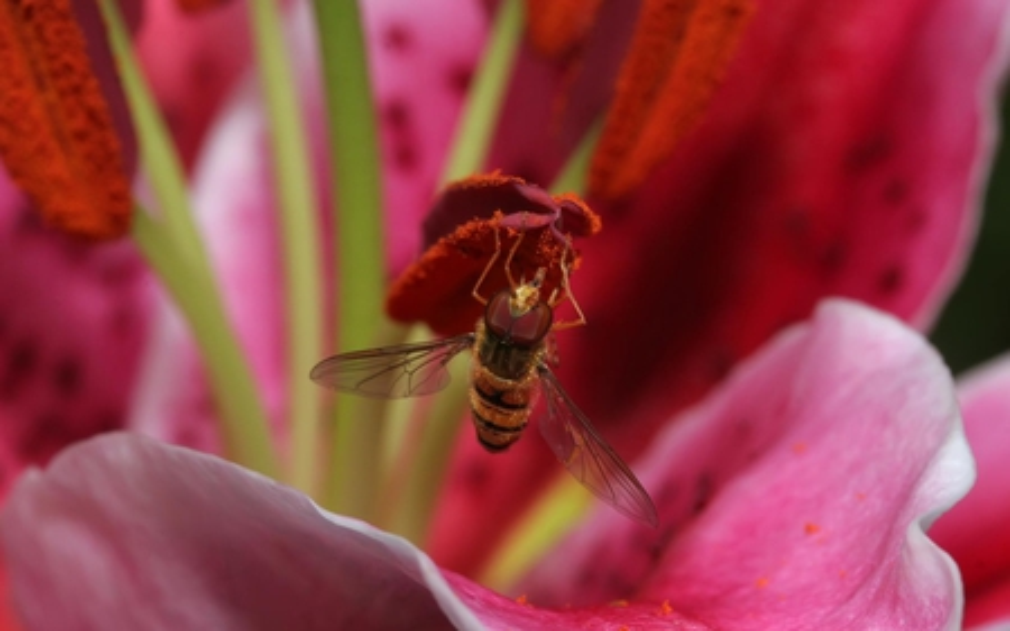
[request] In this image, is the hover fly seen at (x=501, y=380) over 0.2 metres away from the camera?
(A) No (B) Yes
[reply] (A) No
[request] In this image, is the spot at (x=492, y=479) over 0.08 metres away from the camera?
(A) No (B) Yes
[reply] (B) Yes
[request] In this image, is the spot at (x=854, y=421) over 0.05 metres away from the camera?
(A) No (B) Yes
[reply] (B) Yes
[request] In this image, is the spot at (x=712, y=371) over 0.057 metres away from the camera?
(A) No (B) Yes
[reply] (B) Yes
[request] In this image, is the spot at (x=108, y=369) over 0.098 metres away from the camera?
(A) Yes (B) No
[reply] (A) Yes
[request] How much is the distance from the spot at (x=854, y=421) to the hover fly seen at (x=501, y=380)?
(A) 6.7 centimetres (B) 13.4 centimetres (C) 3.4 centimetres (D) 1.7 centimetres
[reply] (D) 1.7 centimetres
